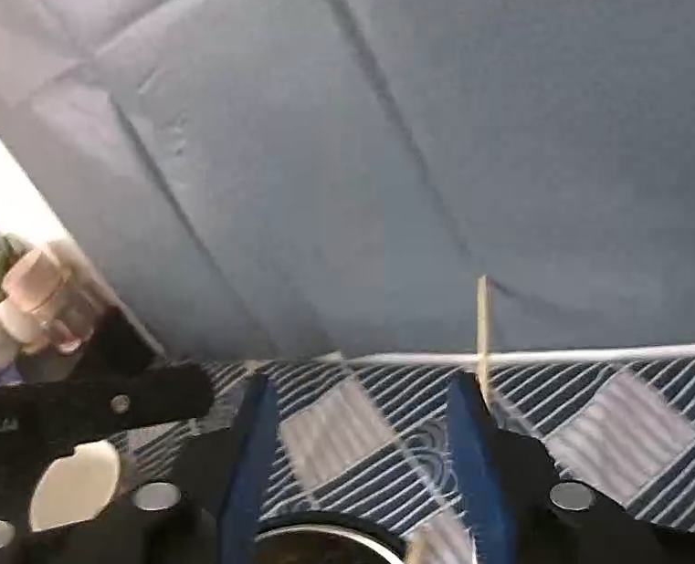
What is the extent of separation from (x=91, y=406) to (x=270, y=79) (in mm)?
209

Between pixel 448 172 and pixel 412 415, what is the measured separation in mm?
188

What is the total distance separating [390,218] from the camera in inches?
13.25

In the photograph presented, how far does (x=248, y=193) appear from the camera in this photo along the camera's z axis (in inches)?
14.46

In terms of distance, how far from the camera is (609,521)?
0.235 ft

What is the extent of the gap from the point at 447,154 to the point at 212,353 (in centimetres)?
35.6

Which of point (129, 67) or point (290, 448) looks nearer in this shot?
point (129, 67)

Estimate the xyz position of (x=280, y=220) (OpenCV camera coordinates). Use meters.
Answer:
(-0.045, -0.041, 0.375)

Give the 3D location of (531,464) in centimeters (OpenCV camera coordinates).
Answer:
(3.2, 3.2, 9.0)

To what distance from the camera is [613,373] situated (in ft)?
1.139

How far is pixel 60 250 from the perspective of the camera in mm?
535

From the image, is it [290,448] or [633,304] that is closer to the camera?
[633,304]

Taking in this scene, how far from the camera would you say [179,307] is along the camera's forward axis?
517 mm

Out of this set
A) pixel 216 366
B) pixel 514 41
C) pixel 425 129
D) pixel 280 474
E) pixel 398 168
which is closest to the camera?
pixel 514 41

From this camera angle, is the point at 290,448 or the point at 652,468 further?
the point at 290,448

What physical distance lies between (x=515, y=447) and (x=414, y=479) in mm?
284

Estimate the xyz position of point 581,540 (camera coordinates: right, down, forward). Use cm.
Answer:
(3.2, 3.7, 6.8)

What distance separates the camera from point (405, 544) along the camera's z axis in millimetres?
162

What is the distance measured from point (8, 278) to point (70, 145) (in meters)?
0.205

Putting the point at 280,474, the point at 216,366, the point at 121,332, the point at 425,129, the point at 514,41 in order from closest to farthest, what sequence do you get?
the point at 514,41 < the point at 425,129 < the point at 280,474 < the point at 216,366 < the point at 121,332

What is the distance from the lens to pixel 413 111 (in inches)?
10.86

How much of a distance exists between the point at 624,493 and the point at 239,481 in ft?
0.924

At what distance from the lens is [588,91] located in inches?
9.13
